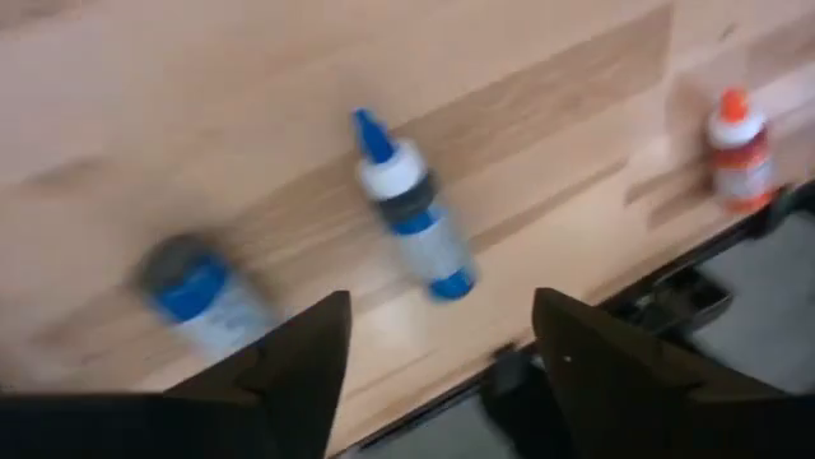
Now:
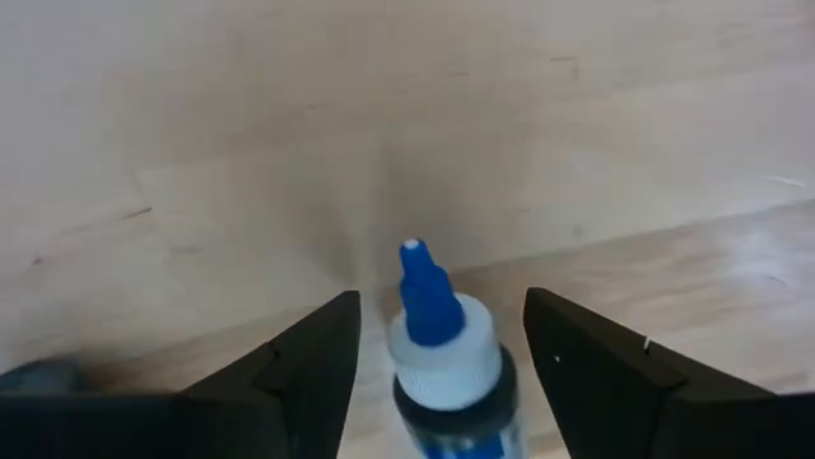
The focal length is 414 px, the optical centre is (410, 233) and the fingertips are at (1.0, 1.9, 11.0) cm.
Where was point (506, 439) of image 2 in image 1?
[429, 214]
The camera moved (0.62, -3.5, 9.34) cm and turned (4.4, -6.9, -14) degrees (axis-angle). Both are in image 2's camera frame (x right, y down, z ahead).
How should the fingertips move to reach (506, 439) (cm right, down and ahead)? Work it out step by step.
In image 1: (429, 214)
Lens distortion: small
Corrected for the turn = (429, 214) rotated by (-4.4, 6.9, 14) degrees = (479, 257)
Parallax in y = 257 - 439 = -182 px
Pixels from centre = 257 - 233 = 24 px
Depth = (focal length * move down - pixels from centre * move ahead) / parallax = (414 * (-3.5) - 24 * 9.34) / (-182) = (-1449 - 224.16) / (-182) = -1673.16 / (-182) = 9.2 cm
Right of the camera = (x - centre x) * depth / focal length = (506 - 410) * 9.2 / 414 = 2.1 cm
Down from the camera = (y - centre y) * depth / focal length = (439 - 233) * 9.2 / 414 = 4.6 cm
From the fingertips = (right, down, depth) - fingertips = (2.1, 4.6, 9.2) - (1.0, 1.9, 11.0) = (1.1, 2.7, -1.8) cm
If I closed now, would that point be between the fingertips? no
